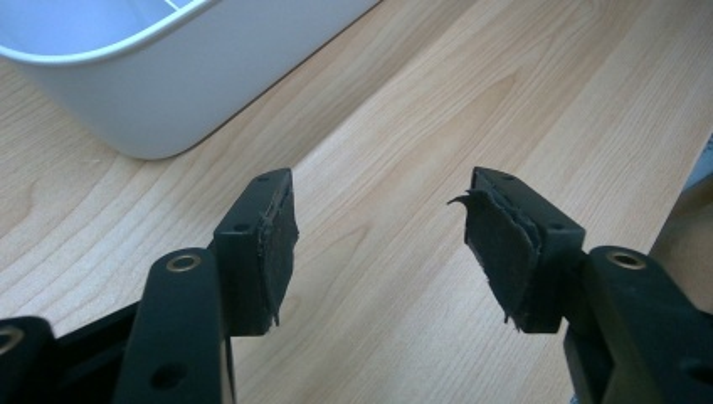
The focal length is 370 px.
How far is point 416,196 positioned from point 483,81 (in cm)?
9.4

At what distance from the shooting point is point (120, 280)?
16.5 centimetres

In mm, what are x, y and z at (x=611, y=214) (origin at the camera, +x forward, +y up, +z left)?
(207, -7, -145)

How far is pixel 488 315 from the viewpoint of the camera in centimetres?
17.8

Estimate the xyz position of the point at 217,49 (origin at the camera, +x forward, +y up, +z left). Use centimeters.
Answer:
(14.9, 6.2, 5.7)

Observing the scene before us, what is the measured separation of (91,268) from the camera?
0.17 m

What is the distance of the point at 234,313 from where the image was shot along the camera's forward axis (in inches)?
3.16

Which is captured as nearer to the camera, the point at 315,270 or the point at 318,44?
the point at 315,270

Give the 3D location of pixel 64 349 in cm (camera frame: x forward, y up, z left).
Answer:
(6.3, -2.6, 5.1)

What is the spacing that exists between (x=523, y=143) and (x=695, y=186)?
6.05 inches

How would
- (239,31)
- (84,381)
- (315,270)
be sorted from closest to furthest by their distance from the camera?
(84,381) < (239,31) < (315,270)

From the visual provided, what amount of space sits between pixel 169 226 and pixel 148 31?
9.2 cm

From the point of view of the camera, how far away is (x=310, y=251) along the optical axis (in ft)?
0.59

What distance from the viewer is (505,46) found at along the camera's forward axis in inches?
9.60

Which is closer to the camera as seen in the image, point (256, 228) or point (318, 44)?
point (256, 228)

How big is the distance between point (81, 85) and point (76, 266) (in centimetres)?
8.8

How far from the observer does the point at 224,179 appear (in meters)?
0.19

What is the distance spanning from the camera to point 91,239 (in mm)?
170

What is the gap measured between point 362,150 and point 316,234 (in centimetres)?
5.4

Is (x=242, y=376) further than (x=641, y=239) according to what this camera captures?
No

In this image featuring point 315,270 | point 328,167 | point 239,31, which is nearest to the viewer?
point 239,31

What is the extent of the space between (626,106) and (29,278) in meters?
0.34

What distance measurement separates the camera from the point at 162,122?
0.515 ft
